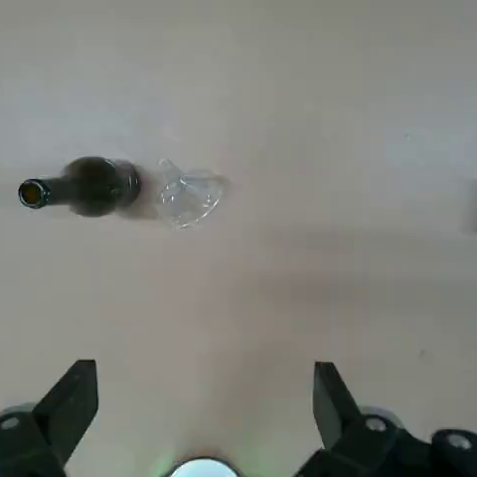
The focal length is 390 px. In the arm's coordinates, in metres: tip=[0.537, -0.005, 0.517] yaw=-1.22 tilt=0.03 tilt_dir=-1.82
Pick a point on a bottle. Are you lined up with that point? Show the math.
Bottle: at (97, 186)
Going straight down, the gripper lands at: (221, 230)
Gap right in the image ≈ -0.158 m
Gap up in the image ≈ 0.076 m
Image right, in the arm's axes = (cos(yaw), sin(yaw)) = (cos(-1.22), sin(-1.22)) = (0.344, -0.939)
Image up, in the arm's axes = (-sin(yaw), cos(yaw)) = (0.939, 0.344)
Move = gap right * image right + gap up * image up = -0.158 * (0.344, -0.939) + 0.076 * (0.939, 0.344) = (0.017, 0.175) m
Target = tip + move = (0.537, -0.005) + (0.017, 0.175) = (0.554, 0.170) m
Length of the move = sqrt(0.017^2 + 0.175^2) = 0.176 m
Lined up (within 0.02 m)? 0.176 >= 0.02, so no
